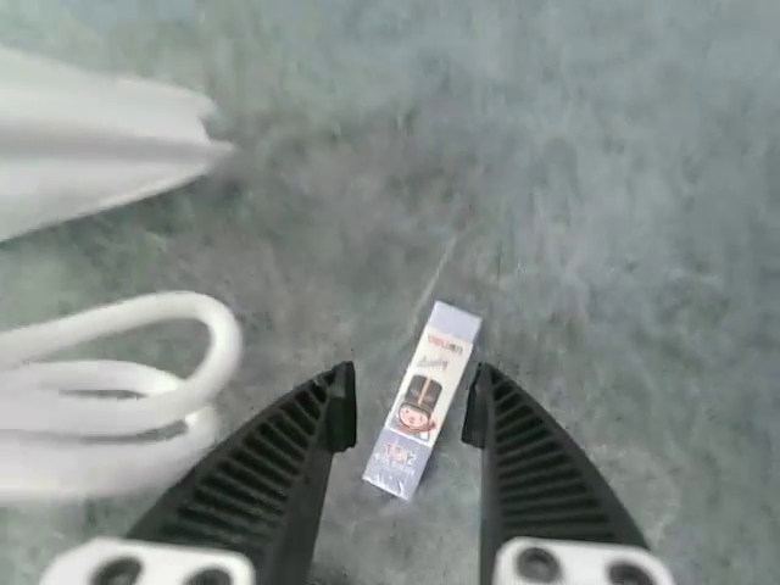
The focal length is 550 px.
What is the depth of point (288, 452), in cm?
10.4
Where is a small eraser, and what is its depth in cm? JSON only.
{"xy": [410, 432], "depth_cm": 17.1}
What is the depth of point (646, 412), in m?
0.180
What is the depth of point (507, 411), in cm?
11.5
